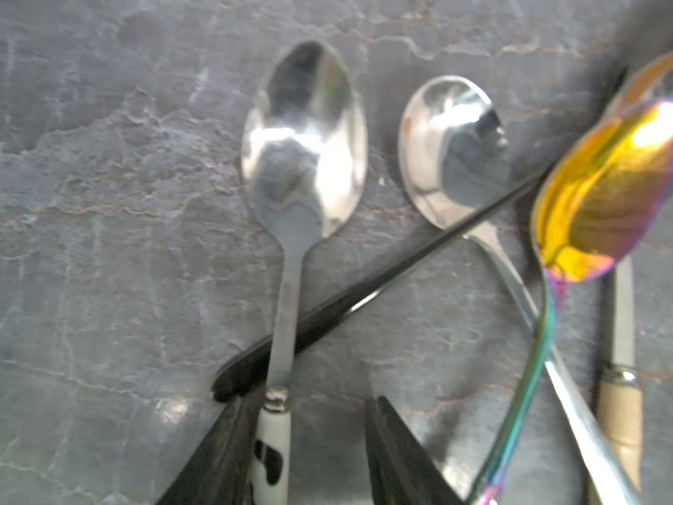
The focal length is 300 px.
(1) If a person looks straight into the lens, is the black-spotted white handle at (272,456) on their left side relative to the iridescent spoon at (604,191)?
Solution: No.
(2) To shift a digital zoom from framing the black-spotted white handle at (272,456) to framing the black-handled spoon at (391,270), which horizontal direction must the view pan in the image, right or left?
Solution: Right.
(3) If this photo were printed and then turned round through a half circle, which side would the iridescent spoon at (604,191) be on, left or right?
Solution: Left.
(4) A vertical line starts at the photo's centre and slides sideways. To reach a side edge without ever crossing the silver spoon at (451,150), which way should it slide, right or left?
Solution: Left.
